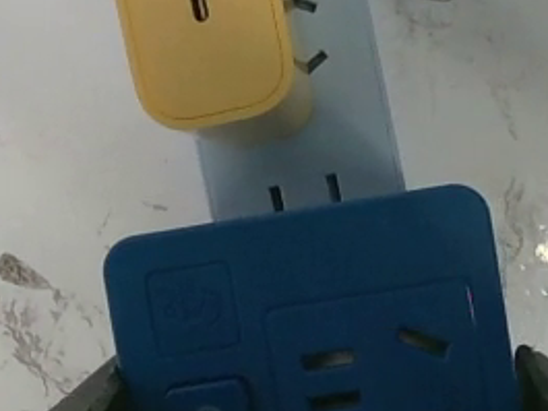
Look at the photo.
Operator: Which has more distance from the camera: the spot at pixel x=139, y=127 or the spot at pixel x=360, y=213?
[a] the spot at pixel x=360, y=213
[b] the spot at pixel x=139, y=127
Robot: b
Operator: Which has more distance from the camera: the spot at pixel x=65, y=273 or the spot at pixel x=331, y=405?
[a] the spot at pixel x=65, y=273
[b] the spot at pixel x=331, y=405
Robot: a
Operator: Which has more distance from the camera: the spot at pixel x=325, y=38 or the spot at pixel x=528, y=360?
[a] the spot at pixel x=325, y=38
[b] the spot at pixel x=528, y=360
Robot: a
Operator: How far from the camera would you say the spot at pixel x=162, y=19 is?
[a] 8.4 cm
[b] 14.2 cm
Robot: b
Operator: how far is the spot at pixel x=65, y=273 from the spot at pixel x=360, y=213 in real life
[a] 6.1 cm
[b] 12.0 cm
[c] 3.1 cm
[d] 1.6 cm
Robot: b
